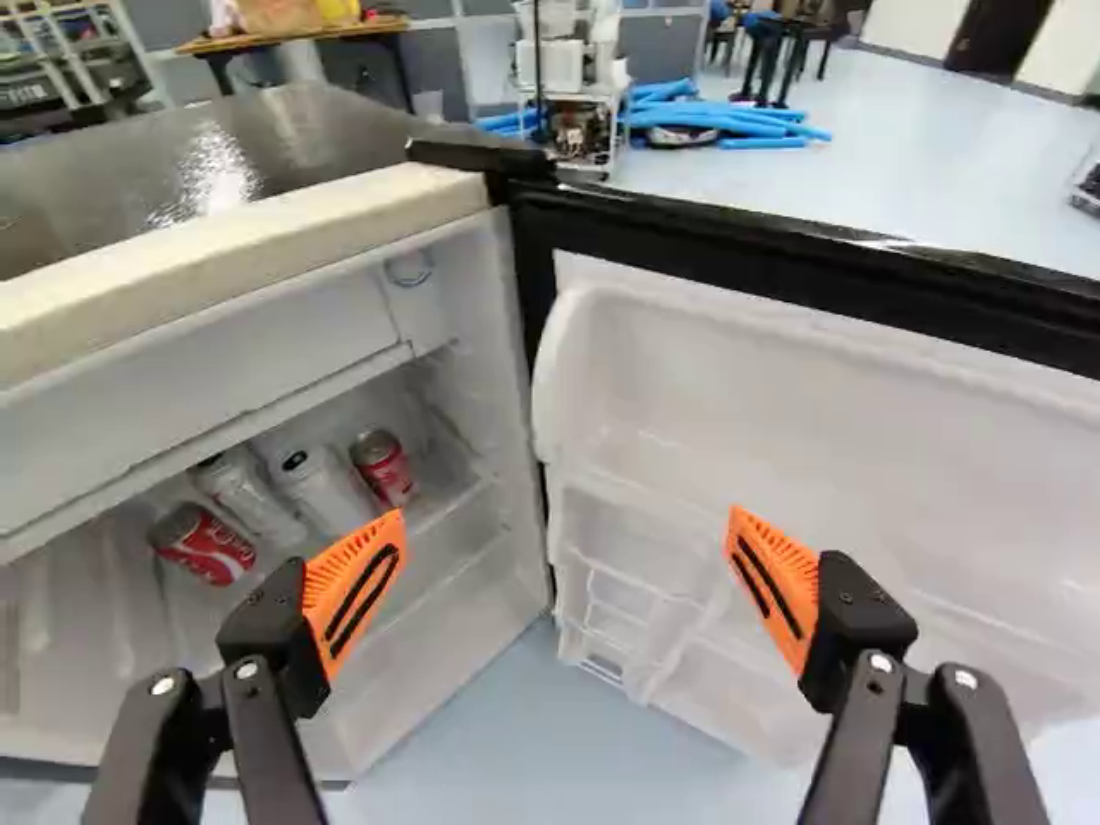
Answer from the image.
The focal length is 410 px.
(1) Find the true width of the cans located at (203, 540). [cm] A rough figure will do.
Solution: 6 cm
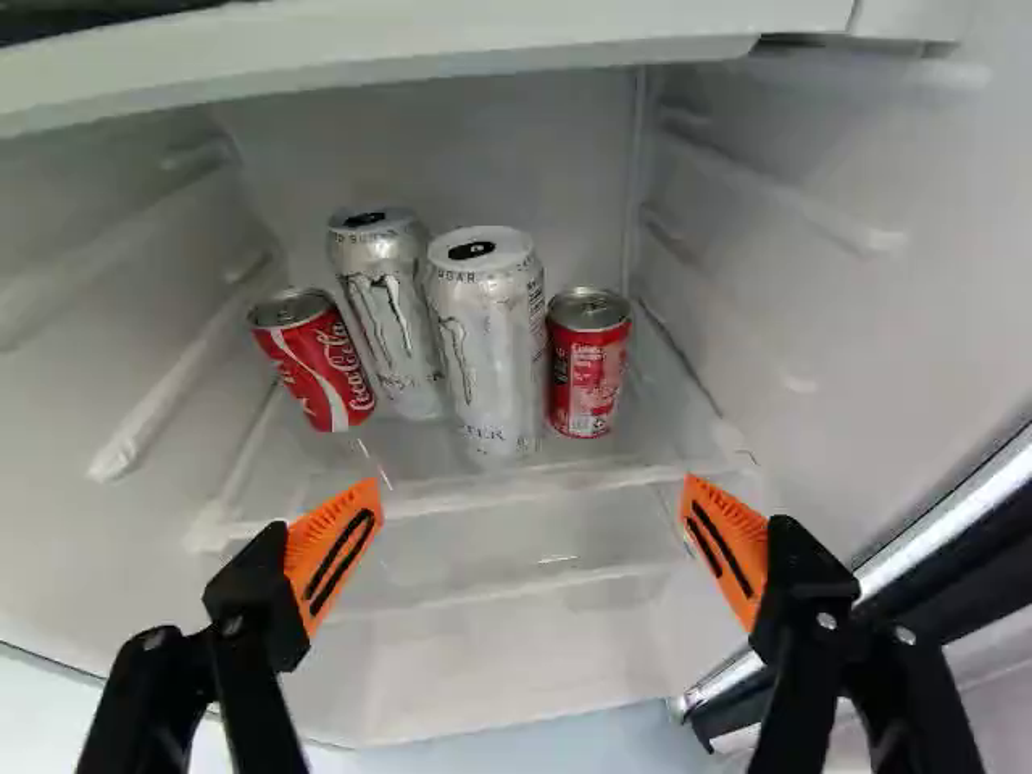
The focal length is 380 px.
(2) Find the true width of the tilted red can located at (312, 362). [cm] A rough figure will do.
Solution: 6 cm
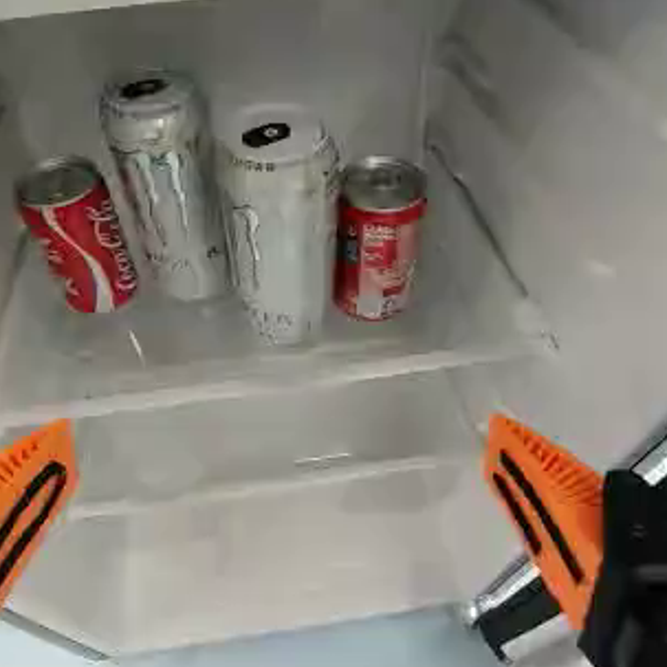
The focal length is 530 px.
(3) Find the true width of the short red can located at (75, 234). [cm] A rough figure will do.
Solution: 5 cm
